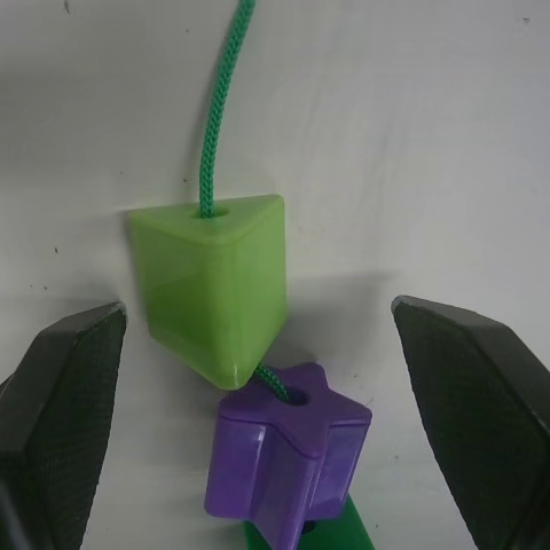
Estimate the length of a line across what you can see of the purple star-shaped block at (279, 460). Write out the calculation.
True span ≈ 4.1 cm
Endpoints: (258, 529), (311, 362)
Span in pixels = √((311 - 258)² + (529 - 362)²) = 175 px
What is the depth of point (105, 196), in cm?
9.5
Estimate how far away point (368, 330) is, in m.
0.117
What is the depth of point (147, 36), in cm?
8.4
